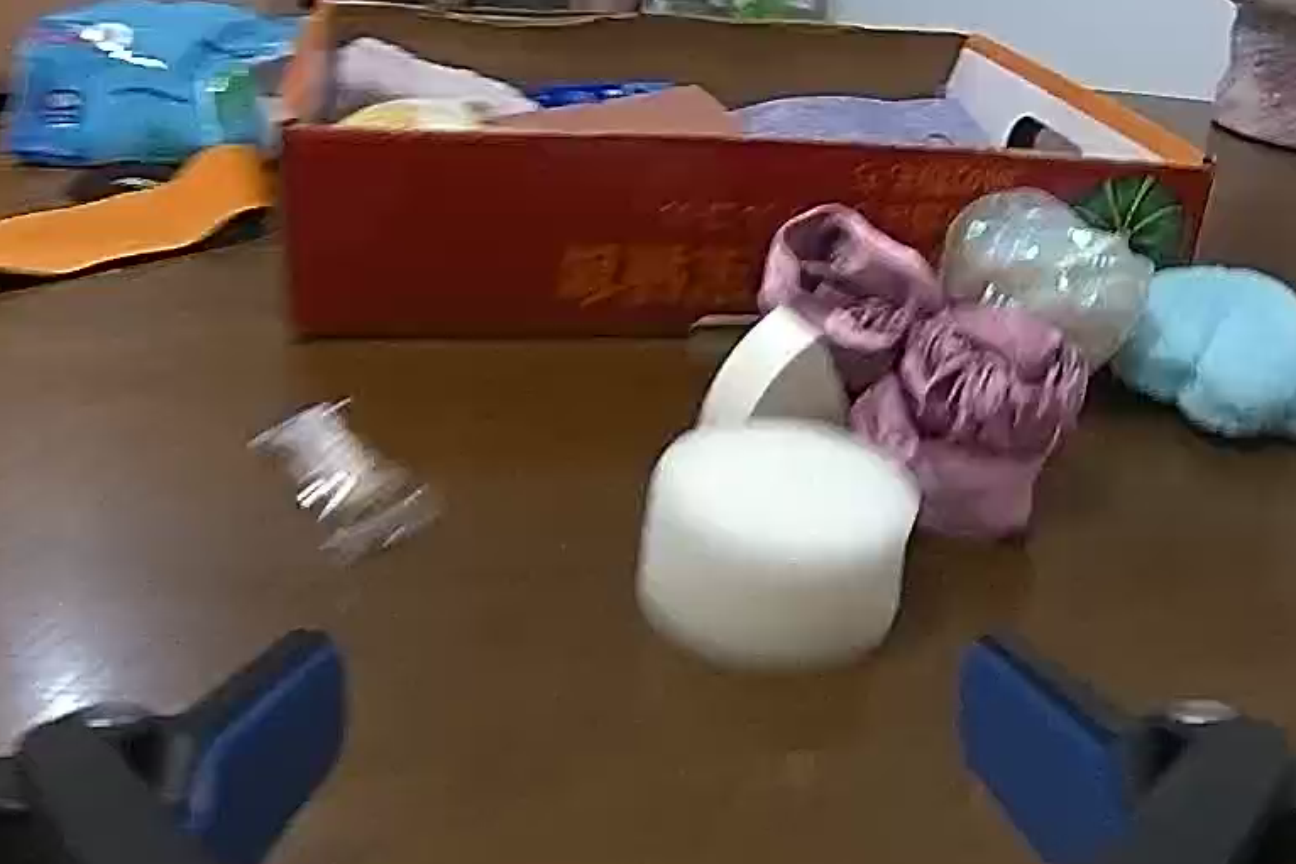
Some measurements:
If one arm comes in from the left edge of the photo and another from the right, which arm is nearer to the crumpled mauve satin scrunchie, right or left? Return JSON.
=> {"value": "right"}
If a loop walks image rows from top to bottom, which of the white wedge-shaped foam puff or the white cylindrical foam sponge does it hit last? Return JSON.
=> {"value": "the white cylindrical foam sponge"}
To centre the crumpled mauve satin scrunchie, which direction would be productive to pan, right or left? Return JSON.
=> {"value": "right"}
A curtain is raised over the photo from its bottom edge. Which of the white cylindrical foam sponge or the white wedge-shaped foam puff gets covered first? Return JSON.
=> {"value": "the white cylindrical foam sponge"}
